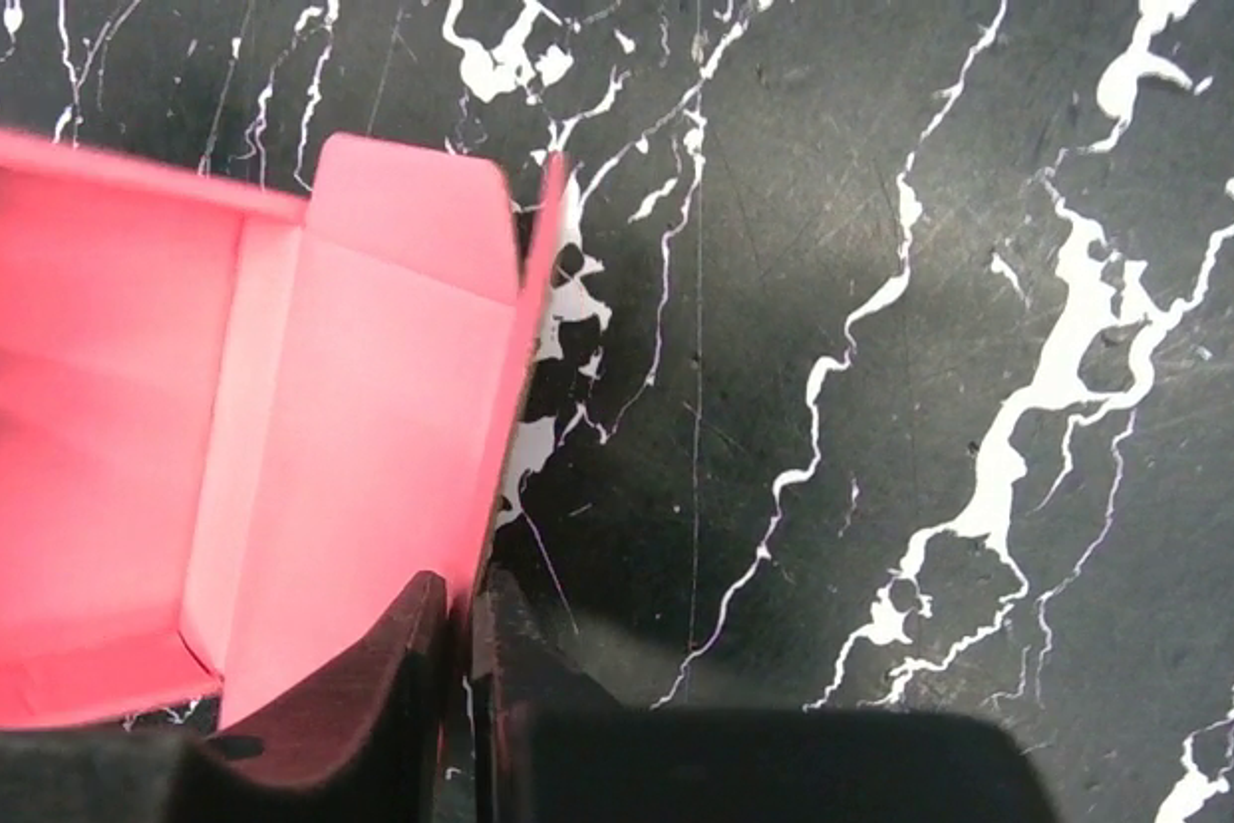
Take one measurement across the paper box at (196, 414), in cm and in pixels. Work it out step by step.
Real span ≈ 12.4 cm
Opposite edges: (177, 701), (212, 179)
Span in the image = √((212 − 177)² + (701 − 179)²) = 523 px
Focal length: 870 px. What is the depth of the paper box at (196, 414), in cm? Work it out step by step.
Distance = focal length × real span / span in the image = 870 × 12.4 / 523 = 20.6 cm
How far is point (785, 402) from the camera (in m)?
0.18
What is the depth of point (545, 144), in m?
0.18
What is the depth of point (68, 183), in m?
0.18
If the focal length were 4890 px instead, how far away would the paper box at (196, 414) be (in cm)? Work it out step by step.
Distance = focal length × real span / span in the image = 4890 × 12.4 / 523 = 115.9 cm
